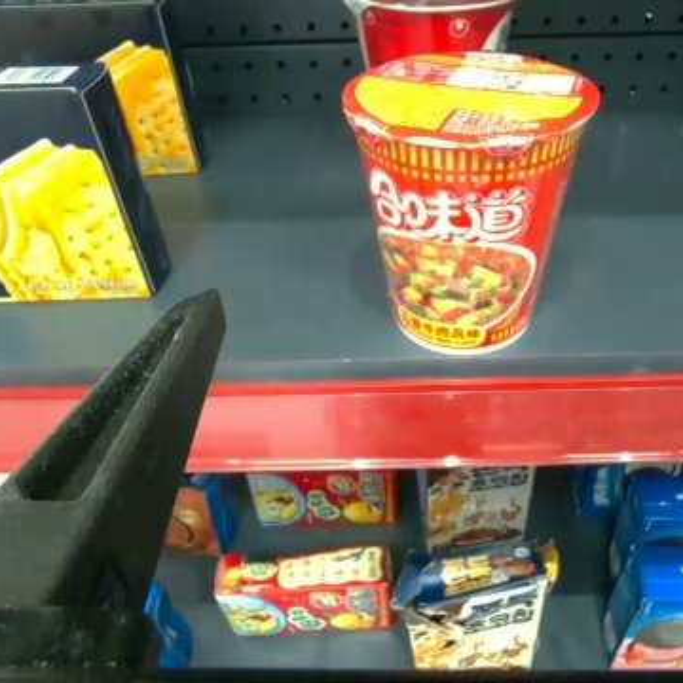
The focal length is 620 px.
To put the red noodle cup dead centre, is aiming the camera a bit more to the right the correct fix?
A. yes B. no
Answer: A. yes
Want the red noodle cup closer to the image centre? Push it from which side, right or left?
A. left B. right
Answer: B. right
